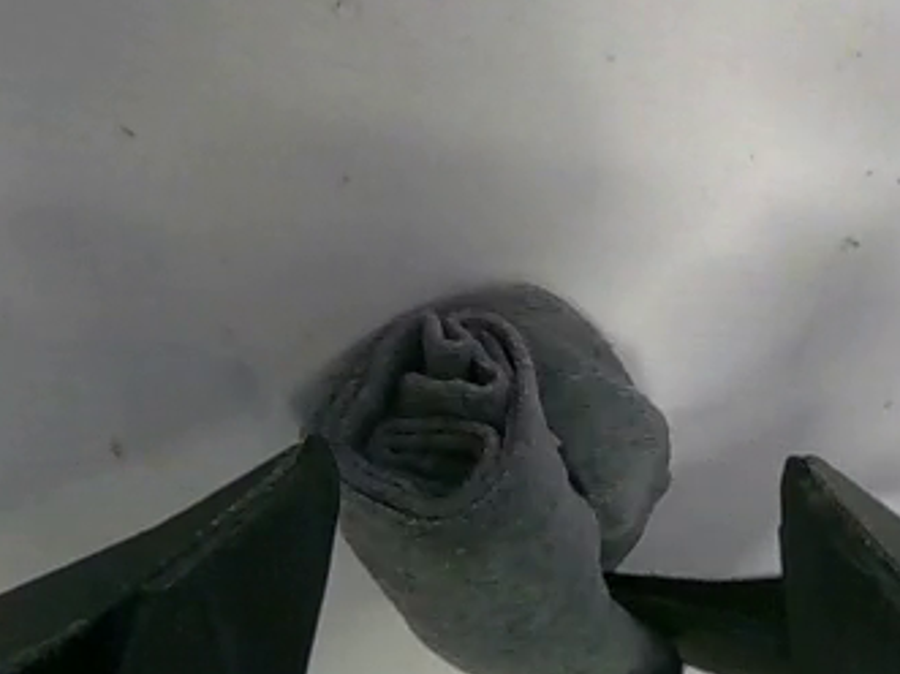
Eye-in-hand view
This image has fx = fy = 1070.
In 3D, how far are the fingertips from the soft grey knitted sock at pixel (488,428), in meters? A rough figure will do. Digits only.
0.03
